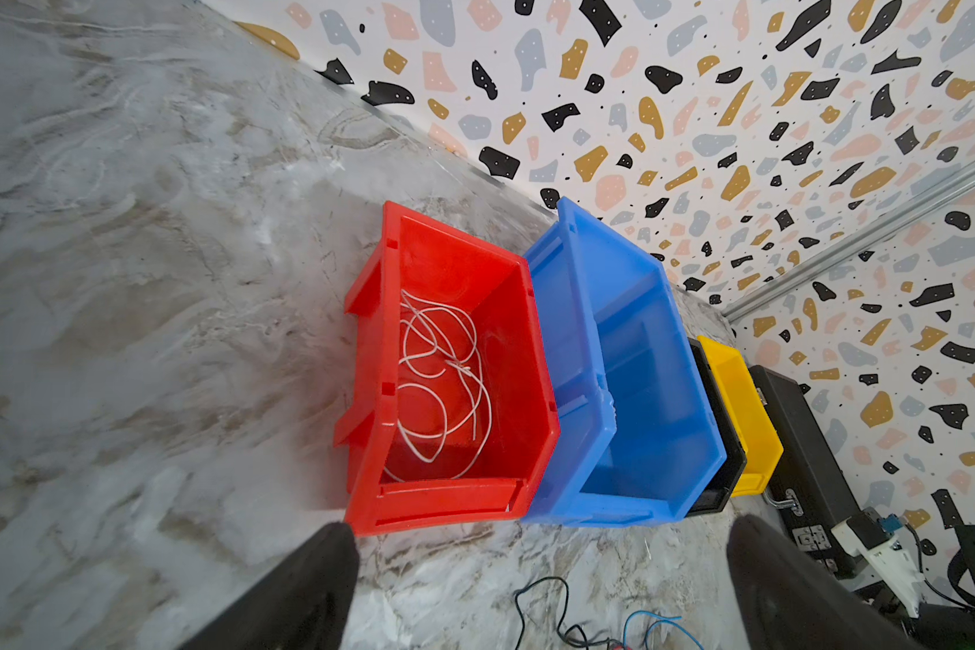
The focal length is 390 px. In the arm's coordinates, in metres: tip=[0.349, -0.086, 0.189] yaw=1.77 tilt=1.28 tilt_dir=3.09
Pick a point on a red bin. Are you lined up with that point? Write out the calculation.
Red bin: pixel (427, 261)
Spot straight below the gripper: (321, 609)
Gap right in the picture ≈ -0.010 m, after correcting for the viewing angle (in raw pixels, the point is right of the landing spot)
Gap up in the picture ≈ 0.197 m
Picture right, in the arm's axes = (cos(yaw), sin(yaw)) = (cos(1.77), sin(1.77)) = (-0.198, 0.980)
Picture up, in the arm's axes = (-sin(yaw), cos(yaw)) = (-0.980, -0.198)
Move = gap right · picture right + gap up · picture up = -0.010 · (-0.198, 0.980) + 0.197 · (-0.980, -0.198) = (-0.191, -0.049) m
Goal = tip + move = (0.349, -0.086) + (-0.191, -0.049) = (0.158, -0.135) m
Length of the move = √((-0.191)² + (-0.049)²) = 0.197 m
Lined up (within 0.02 m)? 0.197 ≥ 0.02, so no
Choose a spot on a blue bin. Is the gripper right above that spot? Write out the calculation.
Blue bin: pixel (631, 470)
Spot straight below the gripper: (321, 609)
Gap right in the picture ≈ 0.234 m
Gap up in the picture ≈ 0.116 m
Picture right, in the arm's axes = (cos(yaw), sin(yaw)) = (cos(1.77), sin(1.77)) = (-0.198, 0.980)
Picture up, in the arm's axes = (-sin(yaw), cos(yaw)) = (-0.980, -0.198)
Move = gap right · picture right + gap up · picture up = 0.234 · (-0.198, 0.980) + 0.116 · (-0.980, -0.198) = (-0.160, 0.206) m
Goal = tip + move = (0.349, -0.086) + (-0.160, 0.206) = (0.189, 0.120) m
Length of the move = √((-0.160)² + 0.206²) = 0.261 m
Lined up (within 0.02 m)? 0.261 ≥ 0.02, so no
